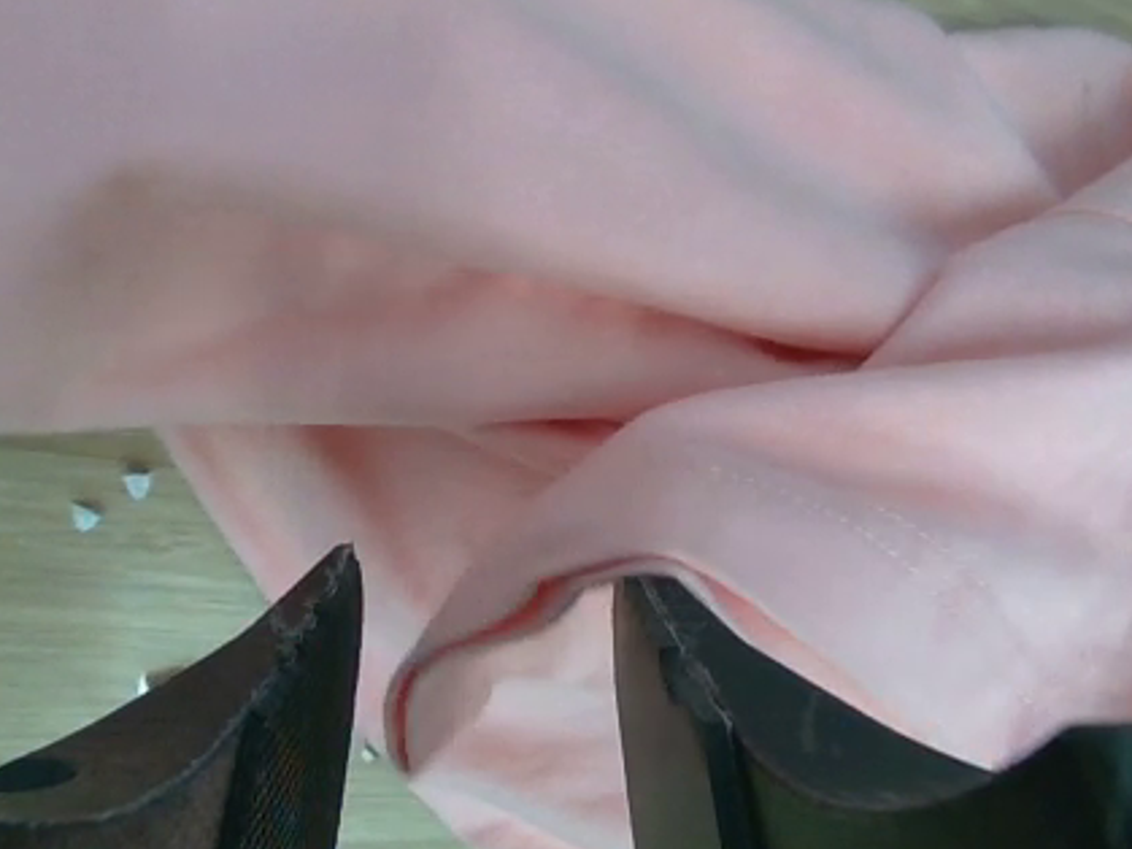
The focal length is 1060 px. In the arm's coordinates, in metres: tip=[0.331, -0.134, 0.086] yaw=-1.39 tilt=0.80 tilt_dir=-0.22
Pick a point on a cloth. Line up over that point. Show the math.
Cloth: pixel (530, 250)
Spot straight below the gripper: (383, 502)
Error right in the image ≈ 0.014 m
Error up in the image ≈ 0.046 m
Image right, in the arm's axes = (cos(yaw), sin(yaw)) = (cos(-1.39), sin(-1.39)) = (0.180, -0.984)
Image up, in the arm's axes = (-sin(yaw), cos(yaw)) = (0.984, 0.180)
Move = error right × image right + error up × image up = 0.014 × (0.180, -0.984) + 0.046 × (0.984, 0.180) = (0.048, -0.005) m
Goal = tip + move = (0.331, -0.134) + (0.048, -0.005) = (0.379, -0.139) m
Length of the move = √(0.048² + (-0.005)²) = 0.048 m
Lined up before the move (within 0.02 m)? 0.048 ≥ 0.02, so no
